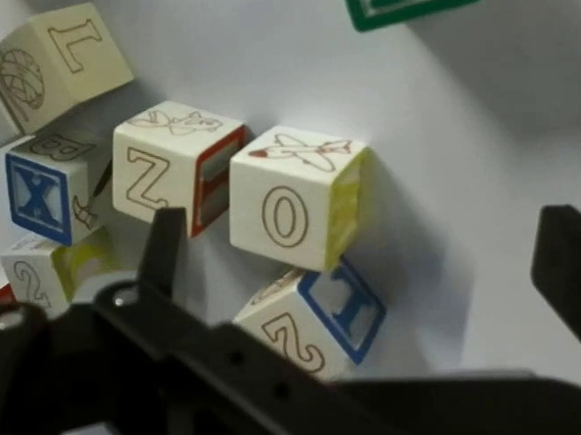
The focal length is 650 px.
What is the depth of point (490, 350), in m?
0.203
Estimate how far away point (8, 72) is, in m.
0.217
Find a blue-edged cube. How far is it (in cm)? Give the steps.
Position in the image: (322, 320)
Opposite edges: (275, 282), (370, 346)
Size in the image = √((370 - 275)² + (346 - 282)²) = 115 px
Physical size ≈ 3.4 cm
Depth = focal length × physical size / size in the image = 650 × 3.4 / 115 = 19.2 cm
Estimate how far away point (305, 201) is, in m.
0.178
